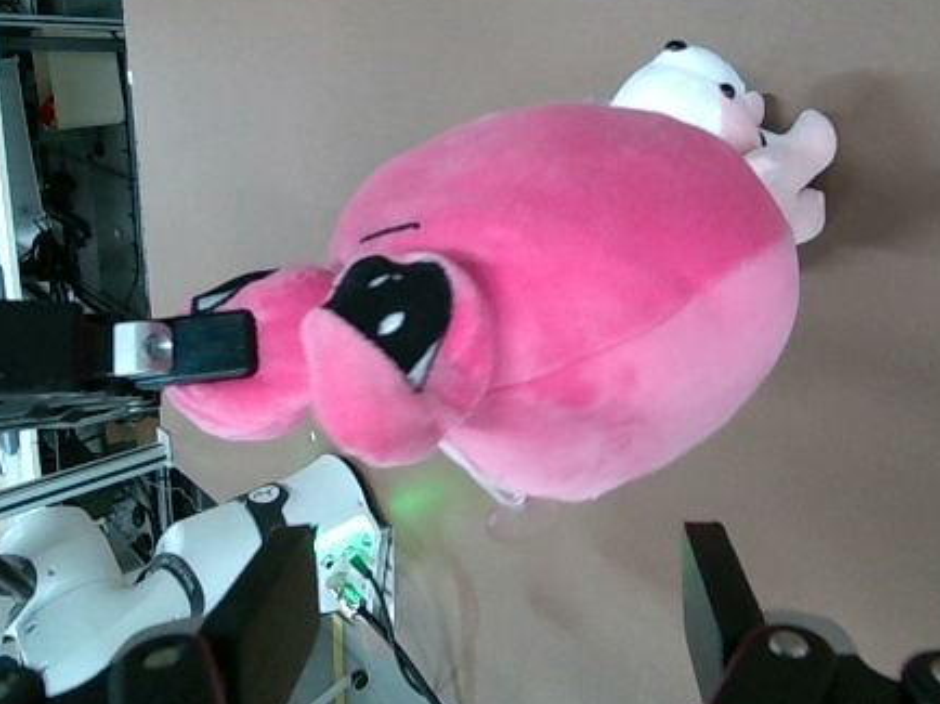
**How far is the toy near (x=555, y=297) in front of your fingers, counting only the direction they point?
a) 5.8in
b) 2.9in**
b) 2.9in

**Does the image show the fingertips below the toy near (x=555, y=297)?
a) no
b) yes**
b) yes

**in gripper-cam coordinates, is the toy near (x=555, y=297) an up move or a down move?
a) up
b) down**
a) up

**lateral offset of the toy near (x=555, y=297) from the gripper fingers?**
Right by 0.5in.

